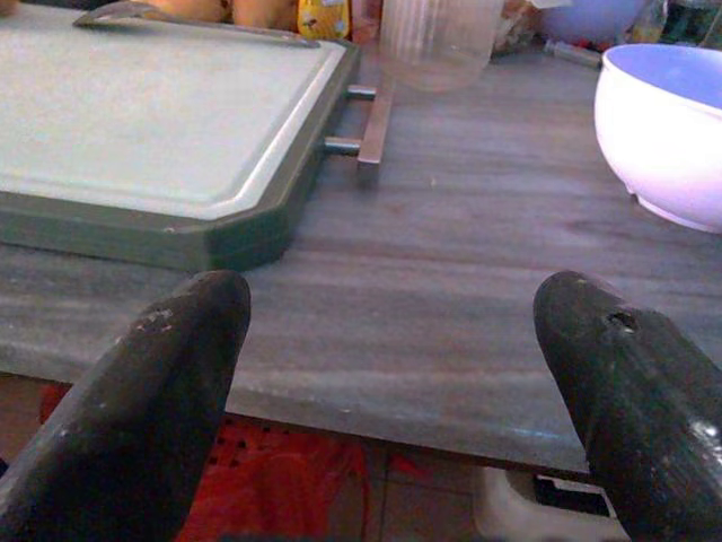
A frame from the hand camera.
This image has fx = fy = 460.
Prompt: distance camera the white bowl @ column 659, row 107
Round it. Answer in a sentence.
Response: The photo places the white bowl @ column 659, row 107 at a depth of 8 inches.

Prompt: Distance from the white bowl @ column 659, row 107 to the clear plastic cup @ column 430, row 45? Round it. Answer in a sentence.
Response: The segment joining the clear plastic cup @ column 430, row 45 and the white bowl @ column 659, row 107 has a length of 8 inches.

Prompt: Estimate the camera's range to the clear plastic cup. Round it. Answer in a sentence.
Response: The distance from the camera to the clear plastic cup is 13 inches.

